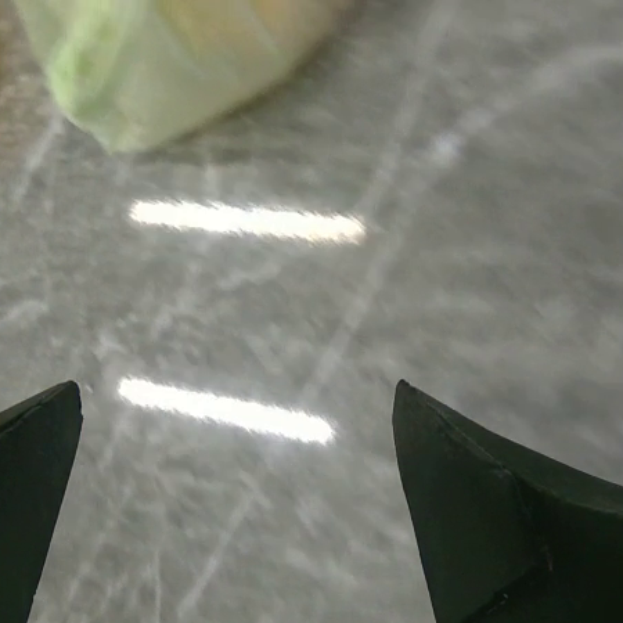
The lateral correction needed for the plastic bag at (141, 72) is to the left.
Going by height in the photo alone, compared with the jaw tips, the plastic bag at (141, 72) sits higher.
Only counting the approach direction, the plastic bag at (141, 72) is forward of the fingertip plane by 19.7 cm.
